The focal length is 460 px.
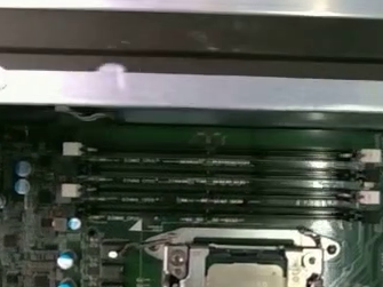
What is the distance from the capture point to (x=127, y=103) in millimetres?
88

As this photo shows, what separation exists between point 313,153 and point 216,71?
0.165 m

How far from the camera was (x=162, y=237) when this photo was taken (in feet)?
0.768

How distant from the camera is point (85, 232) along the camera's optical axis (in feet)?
0.760

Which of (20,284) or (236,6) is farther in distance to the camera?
(236,6)

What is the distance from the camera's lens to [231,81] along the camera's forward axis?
90 mm

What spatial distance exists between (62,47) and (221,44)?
1.20 inches

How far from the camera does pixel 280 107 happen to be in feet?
0.299

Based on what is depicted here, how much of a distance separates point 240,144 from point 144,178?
53mm

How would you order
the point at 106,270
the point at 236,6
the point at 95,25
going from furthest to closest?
1. the point at 236,6
2. the point at 106,270
3. the point at 95,25

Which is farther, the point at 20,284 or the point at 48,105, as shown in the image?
the point at 20,284

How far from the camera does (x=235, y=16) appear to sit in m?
0.089

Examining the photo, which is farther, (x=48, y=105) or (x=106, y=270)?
(x=106, y=270)

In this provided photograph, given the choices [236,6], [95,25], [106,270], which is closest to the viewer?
[95,25]

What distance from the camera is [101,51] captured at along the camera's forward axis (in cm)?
8.7

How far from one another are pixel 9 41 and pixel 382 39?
0.237ft

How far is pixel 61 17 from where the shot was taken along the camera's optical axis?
86mm

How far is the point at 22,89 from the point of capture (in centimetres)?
8.7

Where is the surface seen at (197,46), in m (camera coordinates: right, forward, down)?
(0.001, 0.088, -0.019)

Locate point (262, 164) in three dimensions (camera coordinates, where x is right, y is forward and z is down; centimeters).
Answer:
(3.7, 24.0, 1.1)

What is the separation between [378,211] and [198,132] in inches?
3.87

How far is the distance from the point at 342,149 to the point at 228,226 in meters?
0.072

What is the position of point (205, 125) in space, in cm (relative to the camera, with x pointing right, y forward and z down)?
(0.7, 23.9, -0.9)
